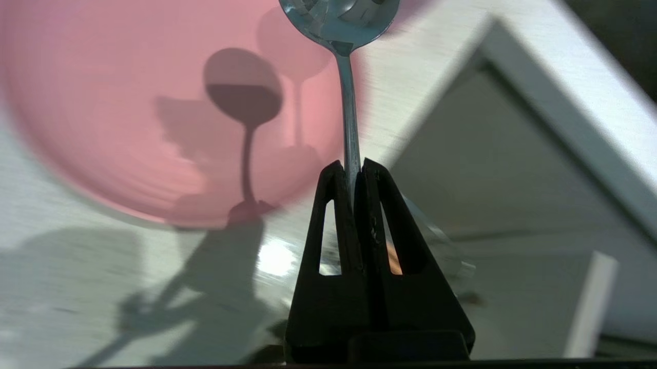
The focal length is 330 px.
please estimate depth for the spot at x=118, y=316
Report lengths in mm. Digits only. 173
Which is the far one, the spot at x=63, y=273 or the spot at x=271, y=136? spot at x=271, y=136
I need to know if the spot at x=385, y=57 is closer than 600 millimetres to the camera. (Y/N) Y
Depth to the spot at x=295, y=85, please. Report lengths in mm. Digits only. 229
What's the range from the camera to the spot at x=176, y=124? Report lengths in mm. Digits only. 201
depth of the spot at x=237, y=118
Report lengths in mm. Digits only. 214
